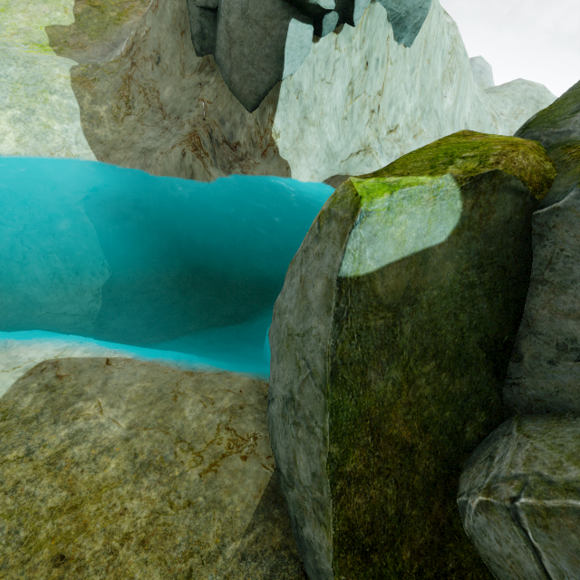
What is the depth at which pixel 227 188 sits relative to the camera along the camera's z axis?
16594 millimetres

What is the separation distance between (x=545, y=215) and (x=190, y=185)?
15.5 metres

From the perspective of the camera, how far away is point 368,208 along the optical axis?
374cm

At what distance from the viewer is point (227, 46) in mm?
14758

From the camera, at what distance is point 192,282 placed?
16406 mm

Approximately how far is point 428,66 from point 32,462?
1067 inches

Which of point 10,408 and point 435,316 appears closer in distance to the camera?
point 435,316

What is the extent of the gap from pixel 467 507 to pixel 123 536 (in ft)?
16.1

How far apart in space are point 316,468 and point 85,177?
17772mm

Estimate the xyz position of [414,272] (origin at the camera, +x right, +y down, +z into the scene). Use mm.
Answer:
(1660, -235, 3863)

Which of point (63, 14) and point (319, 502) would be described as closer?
point (319, 502)

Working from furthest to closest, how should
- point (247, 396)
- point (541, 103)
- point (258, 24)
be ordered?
point (541, 103) → point (258, 24) → point (247, 396)

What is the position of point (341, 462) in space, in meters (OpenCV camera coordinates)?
(0.72, 2.43, 4.08)

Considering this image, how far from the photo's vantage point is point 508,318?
3.71 meters

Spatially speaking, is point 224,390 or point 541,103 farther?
point 541,103

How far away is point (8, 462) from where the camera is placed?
493 centimetres

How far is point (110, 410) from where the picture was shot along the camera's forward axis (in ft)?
19.1

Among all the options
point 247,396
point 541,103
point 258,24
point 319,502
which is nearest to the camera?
point 319,502

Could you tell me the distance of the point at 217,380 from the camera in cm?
691

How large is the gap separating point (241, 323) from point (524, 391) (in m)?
11.2

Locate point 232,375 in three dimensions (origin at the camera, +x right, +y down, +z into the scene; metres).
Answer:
(-1.42, 2.11, 7.14)

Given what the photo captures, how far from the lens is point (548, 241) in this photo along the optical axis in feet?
11.0

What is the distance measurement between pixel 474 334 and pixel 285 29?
18467 mm
